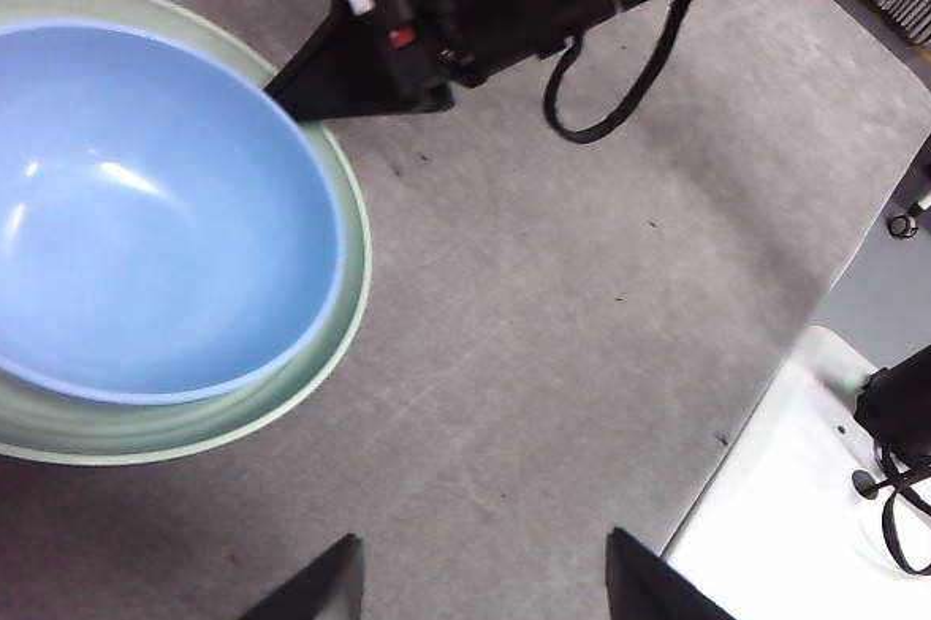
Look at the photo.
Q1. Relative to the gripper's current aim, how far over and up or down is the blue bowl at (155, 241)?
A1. Left: 13.8cm / up: 2.0cm.

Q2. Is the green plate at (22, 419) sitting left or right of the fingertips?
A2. Left.

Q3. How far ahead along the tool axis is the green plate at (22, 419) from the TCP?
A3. 11.4cm.

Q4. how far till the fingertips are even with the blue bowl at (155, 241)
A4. 19.6cm.

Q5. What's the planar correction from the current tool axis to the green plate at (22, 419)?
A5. Left: 15.4cm / down: 2.5cm.

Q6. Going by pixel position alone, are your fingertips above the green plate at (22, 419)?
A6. No.

